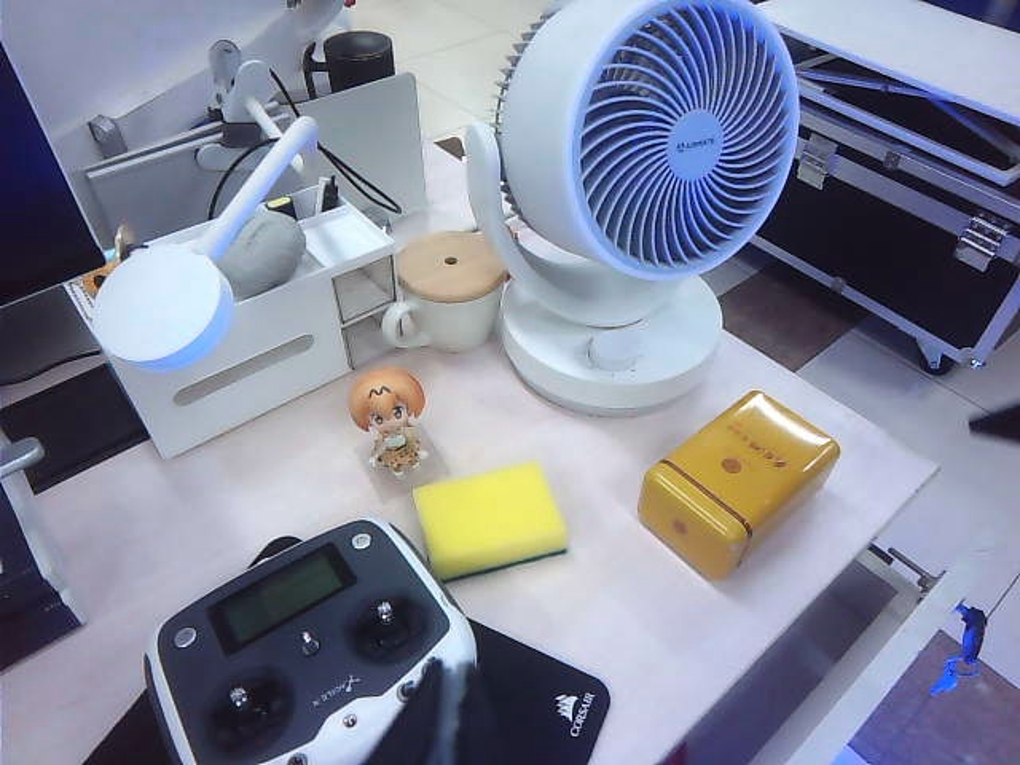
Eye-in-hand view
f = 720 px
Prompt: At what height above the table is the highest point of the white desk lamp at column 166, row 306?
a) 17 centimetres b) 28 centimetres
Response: b)

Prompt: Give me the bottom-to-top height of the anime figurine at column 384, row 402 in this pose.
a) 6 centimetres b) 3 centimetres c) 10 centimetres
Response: c)

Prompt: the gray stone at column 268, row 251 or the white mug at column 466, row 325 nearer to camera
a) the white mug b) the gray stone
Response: b)

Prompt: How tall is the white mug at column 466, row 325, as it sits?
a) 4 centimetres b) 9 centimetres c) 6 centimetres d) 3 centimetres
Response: c)

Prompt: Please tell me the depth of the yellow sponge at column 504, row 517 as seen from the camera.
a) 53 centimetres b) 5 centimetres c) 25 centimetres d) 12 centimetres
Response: a)

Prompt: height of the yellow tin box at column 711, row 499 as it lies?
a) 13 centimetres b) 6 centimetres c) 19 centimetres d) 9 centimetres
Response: b)

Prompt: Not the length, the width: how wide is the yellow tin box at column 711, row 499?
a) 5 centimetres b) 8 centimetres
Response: b)

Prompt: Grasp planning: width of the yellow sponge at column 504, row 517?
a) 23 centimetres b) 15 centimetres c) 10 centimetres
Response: c)

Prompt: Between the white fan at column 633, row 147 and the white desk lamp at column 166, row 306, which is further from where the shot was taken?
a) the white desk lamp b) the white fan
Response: b)

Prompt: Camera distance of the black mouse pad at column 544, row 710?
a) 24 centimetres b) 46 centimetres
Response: b)

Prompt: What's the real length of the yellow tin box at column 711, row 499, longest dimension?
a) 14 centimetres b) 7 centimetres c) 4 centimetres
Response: a)

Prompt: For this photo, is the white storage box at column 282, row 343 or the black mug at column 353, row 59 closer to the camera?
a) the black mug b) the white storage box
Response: b)

